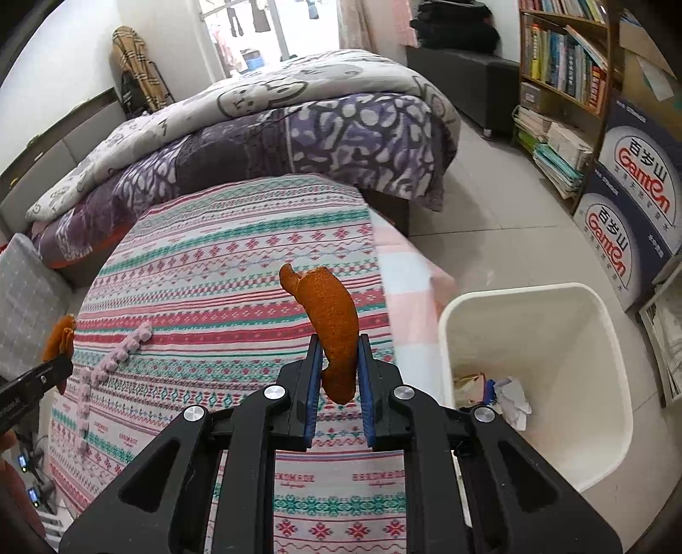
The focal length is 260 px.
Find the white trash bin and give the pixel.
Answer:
[597,341]

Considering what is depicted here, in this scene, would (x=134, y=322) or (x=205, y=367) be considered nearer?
(x=205, y=367)

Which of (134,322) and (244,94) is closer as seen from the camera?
(134,322)

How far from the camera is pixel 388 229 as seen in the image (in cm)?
32.3

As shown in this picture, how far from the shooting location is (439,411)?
0.066 meters

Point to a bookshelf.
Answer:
[563,64]

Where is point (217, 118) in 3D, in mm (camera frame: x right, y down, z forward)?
(-282, -365, 470)

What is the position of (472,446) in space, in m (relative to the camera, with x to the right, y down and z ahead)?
(0.037, 0.047, 0.056)

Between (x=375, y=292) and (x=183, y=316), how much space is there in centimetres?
23.2

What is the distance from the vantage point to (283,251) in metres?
0.308

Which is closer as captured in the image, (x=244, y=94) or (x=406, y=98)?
(x=406, y=98)

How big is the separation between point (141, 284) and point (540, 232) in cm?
94.6

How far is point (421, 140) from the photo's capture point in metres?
0.409

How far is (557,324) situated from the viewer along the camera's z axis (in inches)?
9.81

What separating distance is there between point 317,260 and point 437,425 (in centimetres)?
24.7

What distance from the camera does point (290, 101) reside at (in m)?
0.446

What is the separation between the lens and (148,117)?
129.8 cm

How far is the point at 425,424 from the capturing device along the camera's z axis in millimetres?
62

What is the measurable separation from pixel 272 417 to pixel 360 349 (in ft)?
0.163
